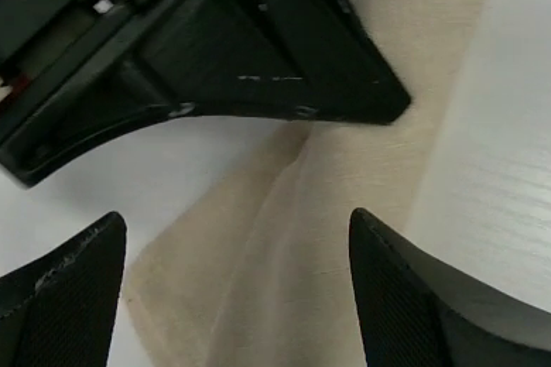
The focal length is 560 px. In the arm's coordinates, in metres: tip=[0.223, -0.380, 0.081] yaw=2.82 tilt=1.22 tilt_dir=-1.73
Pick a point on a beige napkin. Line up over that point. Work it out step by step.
Beige napkin: at (238, 298)
Where the gripper would land: (292, 245)
Error right in the image: about -0.024 m
Error up in the image: about -0.016 m
Image right, in the arm's axes = (cos(yaw), sin(yaw)) = (cos(2.82), sin(2.82)) = (-0.949, 0.316)
Image up, in the arm's axes = (-sin(yaw), cos(yaw)) = (-0.316, -0.949)
Move = error right * image right + error up * image up = -0.024 * (-0.949, 0.316) + (-0.016) * (-0.316, -0.949) = (0.028, 0.008) m
Goal = tip + move = (0.223, -0.380) + (0.028, 0.008) = (0.251, -0.372) m
Distance to move = sqrt(0.028^2 + 0.008^2) = 0.029 m
Lined up already (within 0.02 m)? 0.029 >= 0.02, so no
